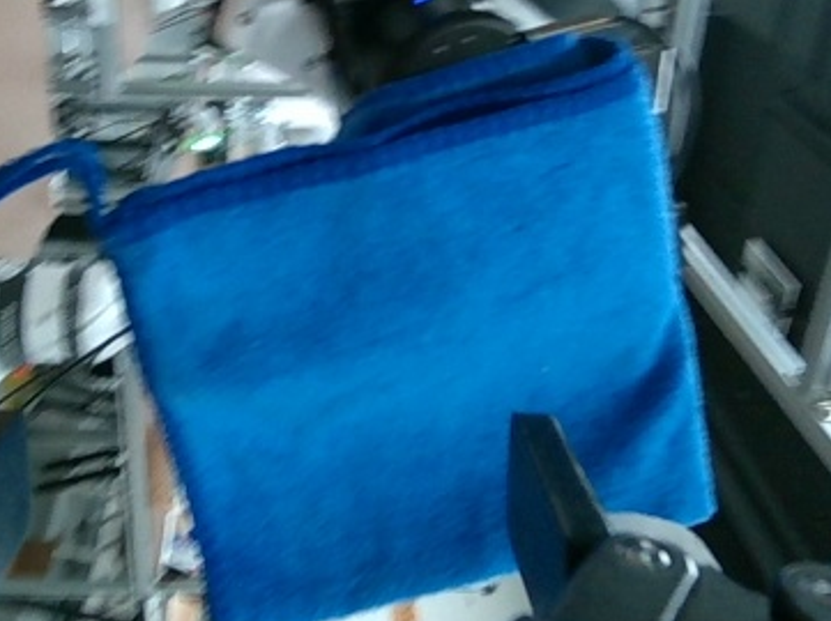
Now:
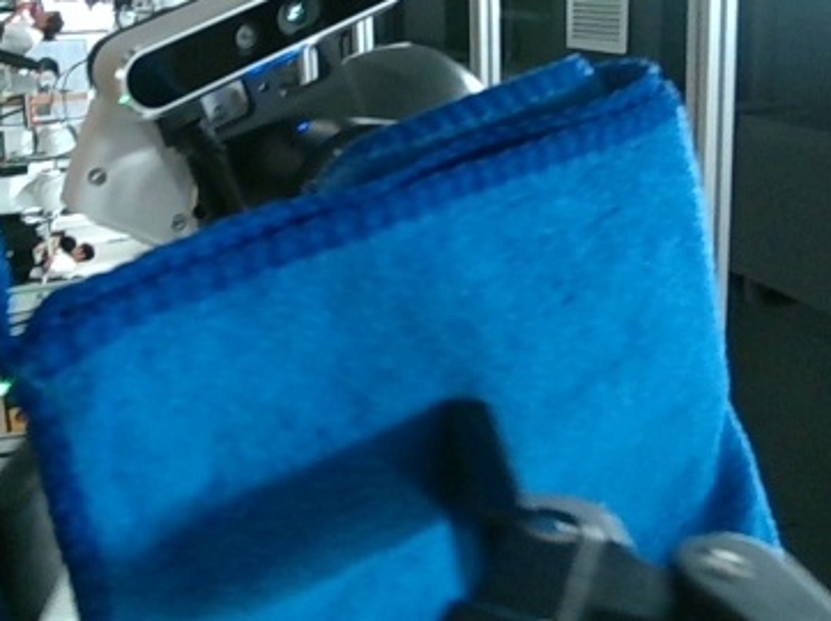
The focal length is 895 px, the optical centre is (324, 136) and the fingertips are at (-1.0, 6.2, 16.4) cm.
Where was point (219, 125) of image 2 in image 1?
out of view
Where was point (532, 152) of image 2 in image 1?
[496, 121]
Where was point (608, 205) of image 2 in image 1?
[560, 161]
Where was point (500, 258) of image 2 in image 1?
[463, 197]
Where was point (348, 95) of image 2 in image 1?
out of view
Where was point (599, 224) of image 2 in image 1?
[551, 174]
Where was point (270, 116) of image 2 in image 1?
out of view
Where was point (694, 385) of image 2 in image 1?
[634, 294]
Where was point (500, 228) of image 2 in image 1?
[465, 175]
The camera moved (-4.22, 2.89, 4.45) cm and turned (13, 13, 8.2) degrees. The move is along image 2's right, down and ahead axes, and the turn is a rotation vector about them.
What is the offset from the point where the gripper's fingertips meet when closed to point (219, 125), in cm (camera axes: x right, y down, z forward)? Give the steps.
Same point in image 1: out of view, so can't triangulate
Depth by eye ≈ 34.3 cm
Right of the camera = (x − centre x) × depth / focal length = (219 − 324) × 34.3 / 895 = -4.0 cm
Down from the camera = (y − centre y) × depth / focal length = (125 − 136) × 34.3 / 895 = -0.4 cm
Offset = (right, down, depth) − fingertips = (-4.0, -0.4, 34.3) − (-1.0, 6.2, 16.4) = (-3.0, -6.6, 17.9) cm
Between the fingers? no
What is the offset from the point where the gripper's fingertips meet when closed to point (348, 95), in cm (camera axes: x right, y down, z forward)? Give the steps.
Same point in image 1: out of view, so can't triangulate
Depth by eye ≈ 36.7 cm
Right of the camera = (x − centre x) × depth / focal length = (348 − 324) × 36.7 / 895 = 1.0 cm
Down from the camera = (y − centre y) × depth / focal length = (95 − 136) × 36.7 / 895 = -1.7 cm
Offset = (right, down, depth) − fingertips = (1.0, -1.7, 36.7) − (-1.0, 6.2, 16.4) = (2.0, -7.9, 20.3) cm
Between the fingers? no
